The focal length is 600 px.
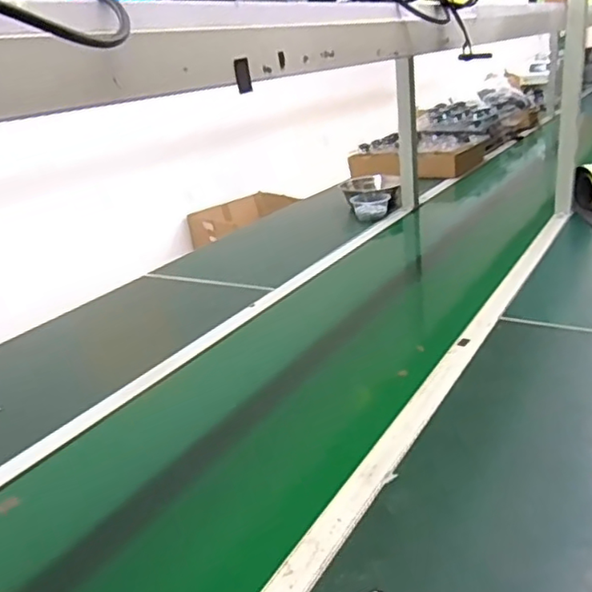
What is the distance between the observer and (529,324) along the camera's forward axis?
97.3cm

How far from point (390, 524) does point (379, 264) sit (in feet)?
3.78

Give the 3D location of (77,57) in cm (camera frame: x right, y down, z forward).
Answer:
(-12.0, -13.1, 34.9)

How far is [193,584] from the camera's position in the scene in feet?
3.33

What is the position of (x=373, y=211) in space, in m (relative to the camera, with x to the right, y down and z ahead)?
(0.227, -0.233, 1.699)

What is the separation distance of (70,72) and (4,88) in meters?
0.04

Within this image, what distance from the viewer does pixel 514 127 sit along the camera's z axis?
2.71m

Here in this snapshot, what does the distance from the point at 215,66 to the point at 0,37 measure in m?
0.16

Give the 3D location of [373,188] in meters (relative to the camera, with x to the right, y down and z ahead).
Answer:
(0.246, -0.323, 1.844)

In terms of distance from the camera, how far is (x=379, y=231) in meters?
1.71

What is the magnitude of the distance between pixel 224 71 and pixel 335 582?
1.501ft

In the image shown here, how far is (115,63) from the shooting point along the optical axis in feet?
1.21

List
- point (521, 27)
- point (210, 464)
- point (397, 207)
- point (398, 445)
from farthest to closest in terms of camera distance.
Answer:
point (397, 207) > point (521, 27) > point (210, 464) > point (398, 445)

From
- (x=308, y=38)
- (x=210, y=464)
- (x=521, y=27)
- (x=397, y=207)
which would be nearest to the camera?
(x=308, y=38)

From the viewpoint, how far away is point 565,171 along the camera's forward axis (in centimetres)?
149.7

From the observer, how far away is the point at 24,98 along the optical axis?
328 millimetres

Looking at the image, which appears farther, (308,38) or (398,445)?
(398,445)

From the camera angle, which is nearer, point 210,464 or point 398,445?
point 398,445

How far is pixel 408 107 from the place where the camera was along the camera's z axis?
1.68 meters

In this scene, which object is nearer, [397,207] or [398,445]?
[398,445]

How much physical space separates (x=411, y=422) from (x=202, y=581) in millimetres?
522

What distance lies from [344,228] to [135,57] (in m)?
1.50

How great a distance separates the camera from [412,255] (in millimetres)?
1819
